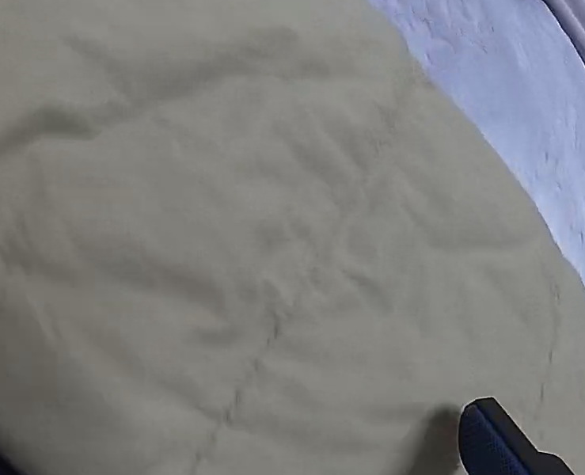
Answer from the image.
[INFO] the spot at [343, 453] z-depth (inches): 3.6
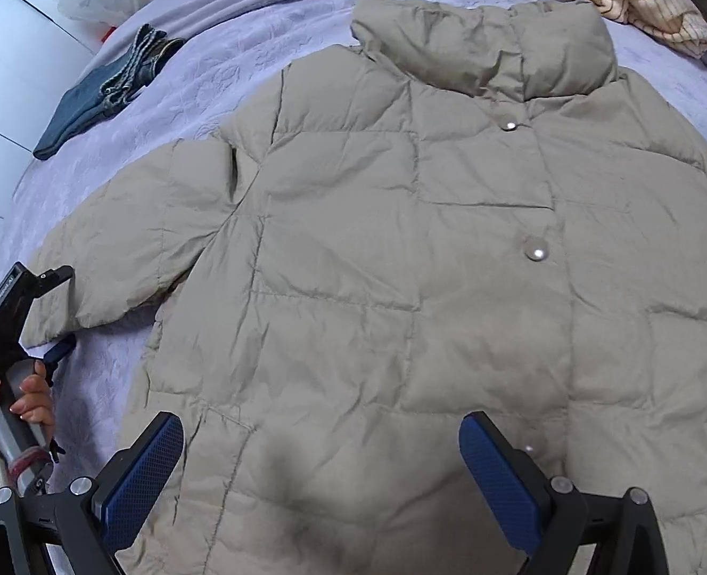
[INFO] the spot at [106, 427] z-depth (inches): 8.7
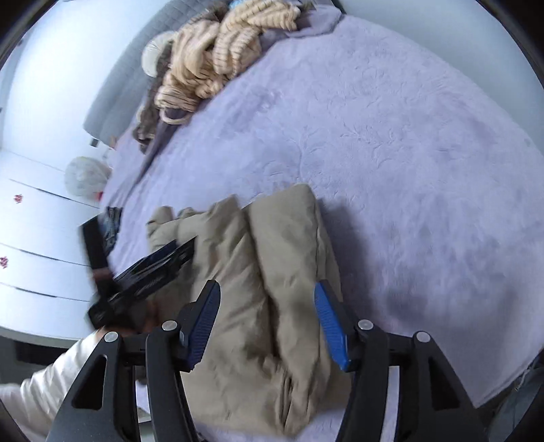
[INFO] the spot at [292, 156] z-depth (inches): 12.0
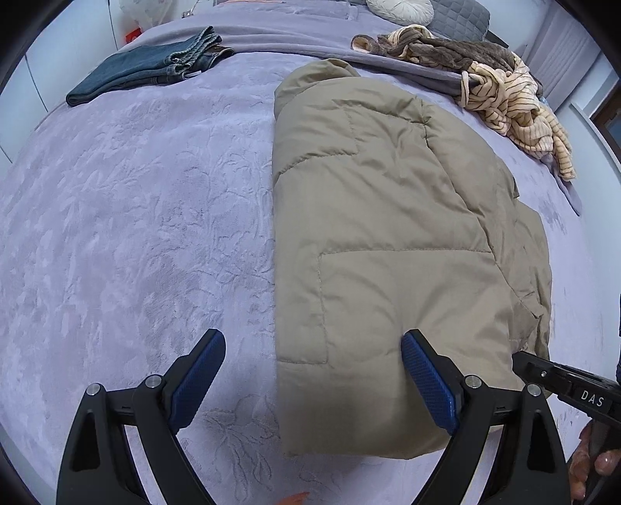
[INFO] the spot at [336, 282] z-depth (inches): 4.8
